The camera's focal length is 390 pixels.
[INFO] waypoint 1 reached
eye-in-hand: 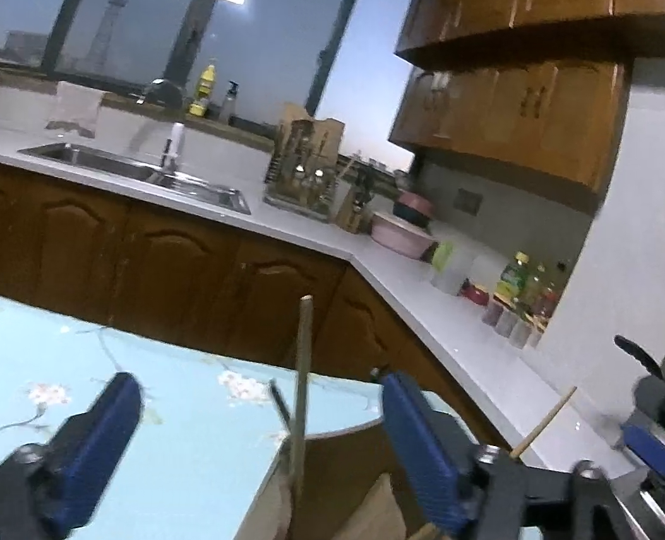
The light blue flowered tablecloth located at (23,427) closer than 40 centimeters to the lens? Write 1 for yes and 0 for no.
1
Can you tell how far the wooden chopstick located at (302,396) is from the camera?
18.0 centimeters.
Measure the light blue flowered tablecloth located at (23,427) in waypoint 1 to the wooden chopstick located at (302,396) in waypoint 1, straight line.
27.8 centimeters.
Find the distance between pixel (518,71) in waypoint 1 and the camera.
107.3 centimeters.
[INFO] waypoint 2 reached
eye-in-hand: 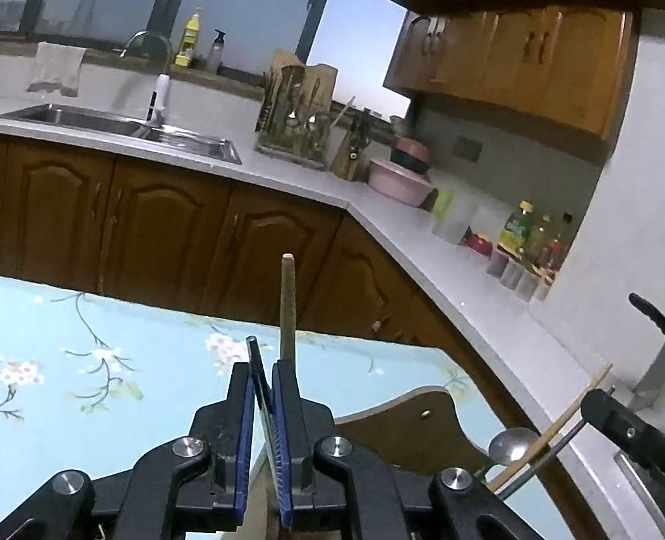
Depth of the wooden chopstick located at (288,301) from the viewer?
14.3 centimeters.
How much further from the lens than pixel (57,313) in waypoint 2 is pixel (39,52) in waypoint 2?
70.4 centimeters.
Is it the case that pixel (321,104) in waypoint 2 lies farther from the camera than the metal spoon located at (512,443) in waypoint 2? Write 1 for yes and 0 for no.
1
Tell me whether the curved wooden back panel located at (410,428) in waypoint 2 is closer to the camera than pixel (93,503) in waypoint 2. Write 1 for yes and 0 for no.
0
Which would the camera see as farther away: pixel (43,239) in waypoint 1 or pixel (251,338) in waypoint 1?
Pixel (251,338) in waypoint 1.
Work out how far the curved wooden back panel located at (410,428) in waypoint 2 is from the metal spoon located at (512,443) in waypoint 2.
8.5 centimeters.
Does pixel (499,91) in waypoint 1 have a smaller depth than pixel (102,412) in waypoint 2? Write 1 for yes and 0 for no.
0
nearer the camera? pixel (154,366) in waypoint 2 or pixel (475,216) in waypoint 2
Pixel (154,366) in waypoint 2.
